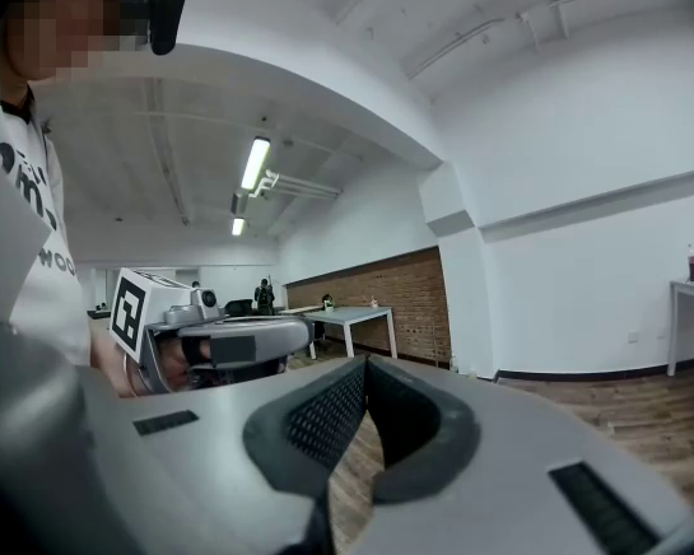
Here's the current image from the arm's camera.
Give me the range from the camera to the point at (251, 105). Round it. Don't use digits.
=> One hundred seventy-seven centimetres
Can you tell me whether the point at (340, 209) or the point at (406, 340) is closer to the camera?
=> The point at (406, 340)
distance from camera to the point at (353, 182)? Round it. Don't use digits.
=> Two hundred ninety-three centimetres
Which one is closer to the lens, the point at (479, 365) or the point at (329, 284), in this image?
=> The point at (479, 365)
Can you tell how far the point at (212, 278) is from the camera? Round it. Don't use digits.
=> Five hundred seventeen centimetres
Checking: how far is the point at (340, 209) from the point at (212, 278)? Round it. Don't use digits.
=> Four hundred forty-nine centimetres
